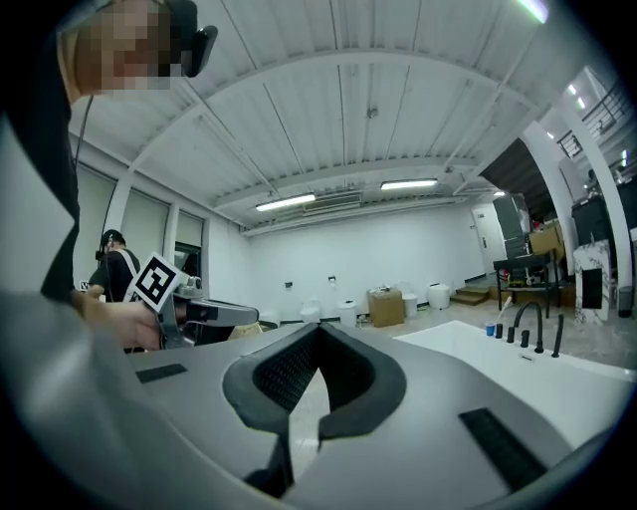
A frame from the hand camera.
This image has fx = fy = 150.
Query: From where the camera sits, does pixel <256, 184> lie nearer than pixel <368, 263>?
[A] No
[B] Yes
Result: B
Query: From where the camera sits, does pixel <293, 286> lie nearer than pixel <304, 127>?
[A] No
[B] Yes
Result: A
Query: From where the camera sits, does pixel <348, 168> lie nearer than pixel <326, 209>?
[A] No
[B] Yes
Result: B
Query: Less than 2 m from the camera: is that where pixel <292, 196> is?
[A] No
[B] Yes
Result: A
